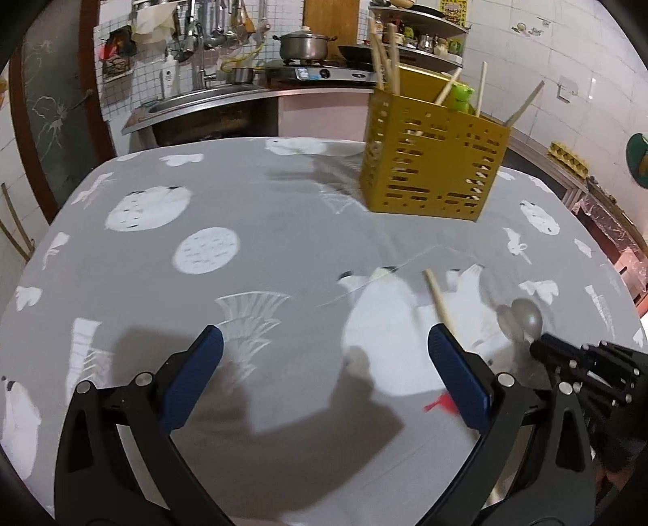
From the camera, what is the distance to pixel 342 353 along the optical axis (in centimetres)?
15.5

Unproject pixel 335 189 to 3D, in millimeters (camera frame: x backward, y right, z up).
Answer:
(-286, 13, 80)

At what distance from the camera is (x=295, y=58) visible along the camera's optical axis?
0.907 m

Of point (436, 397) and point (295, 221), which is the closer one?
point (436, 397)

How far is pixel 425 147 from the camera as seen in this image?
0.701 feet

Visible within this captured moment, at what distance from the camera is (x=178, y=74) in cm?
86.1

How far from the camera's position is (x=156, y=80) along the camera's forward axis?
830 millimetres

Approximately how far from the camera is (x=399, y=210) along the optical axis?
26.8 cm

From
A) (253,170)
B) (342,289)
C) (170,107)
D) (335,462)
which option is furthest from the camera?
(170,107)

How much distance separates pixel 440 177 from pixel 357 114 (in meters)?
1.135

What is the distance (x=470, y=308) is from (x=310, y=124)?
1097 millimetres

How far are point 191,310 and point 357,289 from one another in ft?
0.419

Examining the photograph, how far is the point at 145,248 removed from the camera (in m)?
0.200

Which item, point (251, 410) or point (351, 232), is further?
point (351, 232)

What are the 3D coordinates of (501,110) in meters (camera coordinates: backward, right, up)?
(-1.199, 1.256, 1.044)

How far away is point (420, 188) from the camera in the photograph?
0.248 metres

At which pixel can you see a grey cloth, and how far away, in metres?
(259,251), 0.211 metres

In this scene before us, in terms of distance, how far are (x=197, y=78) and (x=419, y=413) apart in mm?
1498
